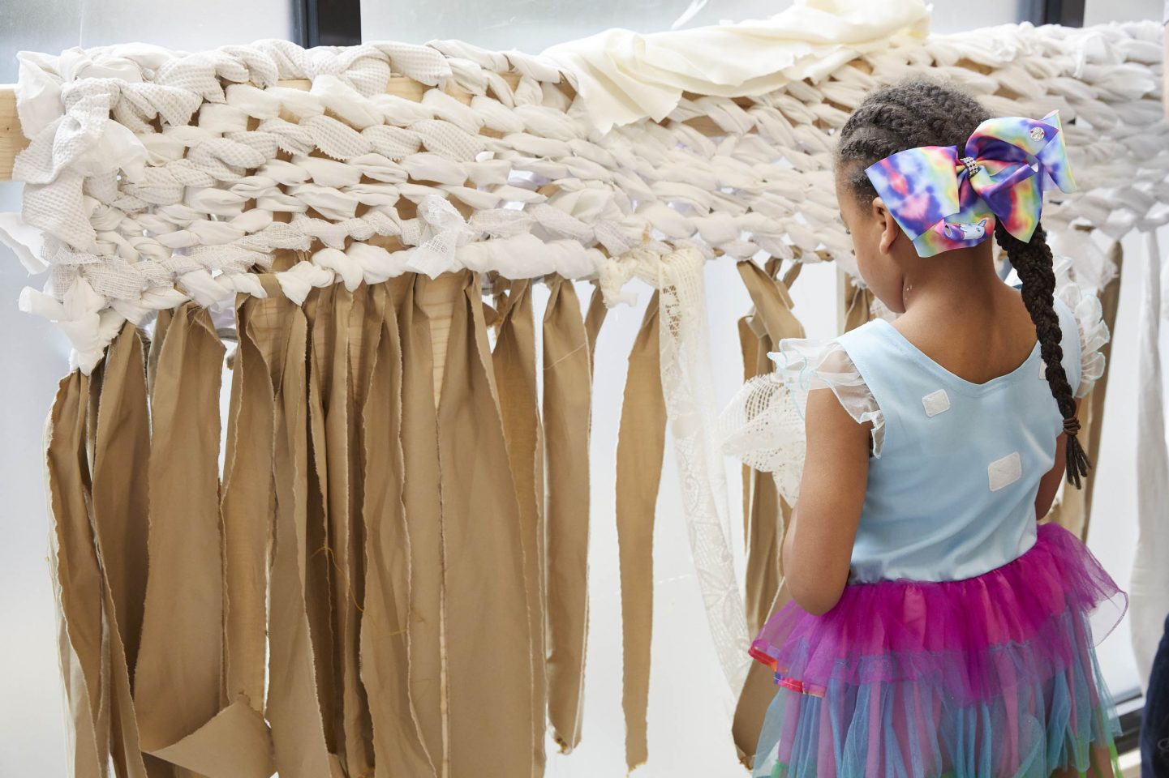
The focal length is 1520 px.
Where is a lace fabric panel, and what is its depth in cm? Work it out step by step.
Location: (699, 452)
Edge pixels: (675, 253), (734, 687)
Apparent size = sqrt((734 - 675)**2 + (687 - 253)**2) = 438 px
Actual size ~ 43.3 cm
Distance from the camera = focal length * actual size / apparent size = 1520 * 43.3 / 438 = 150.3 cm
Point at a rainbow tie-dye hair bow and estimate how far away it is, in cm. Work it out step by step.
Location: (975, 184)
Edge pixels: (888, 209), (1066, 153)
Apparent size = sqrt((1066 - 888)**2 + (209 - 153)**2) = 187 px
Actual size ~ 15.5 cm
Distance from the camera = focal length * actual size / apparent size = 1520 * 15.5 / 187 = 126.0 cm
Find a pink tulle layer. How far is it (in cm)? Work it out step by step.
Location: (951, 626)
Edge pixels: (758, 658), (1126, 598)
Apparent size = sqrt((1126 - 758)**2 + (658 - 598)**2) = 373 px
Actual size ~ 33.6 cm
Distance from the camera = focal length * actual size / apparent size = 1520 * 33.6 / 373 = 136.9 cm
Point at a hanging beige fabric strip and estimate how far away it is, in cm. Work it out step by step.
Location: (480, 560)
Edge pixels: (463, 275), (495, 773)
Apparent size = sqrt((495 - 463)**2 + (773 - 275)**2) = 499 px
Actual size ~ 46.8 cm
Distance from the camera = focal length * actual size / apparent size = 1520 * 46.8 / 499 = 142.6 cm
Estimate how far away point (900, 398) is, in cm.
130.7
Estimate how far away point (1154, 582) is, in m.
1.86
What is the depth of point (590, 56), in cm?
140.4
